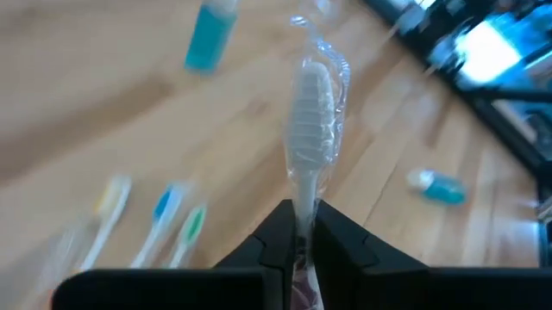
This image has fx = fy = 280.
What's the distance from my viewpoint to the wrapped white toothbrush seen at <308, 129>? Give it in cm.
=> 8.5 centimeters.
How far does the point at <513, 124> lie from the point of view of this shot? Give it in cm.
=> 58.0 centimeters.
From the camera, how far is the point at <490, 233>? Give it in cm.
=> 39.5 centimeters.
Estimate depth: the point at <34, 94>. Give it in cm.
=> 20.4 centimeters.
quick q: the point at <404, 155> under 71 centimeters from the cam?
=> Yes.
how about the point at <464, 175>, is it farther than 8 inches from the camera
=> Yes.
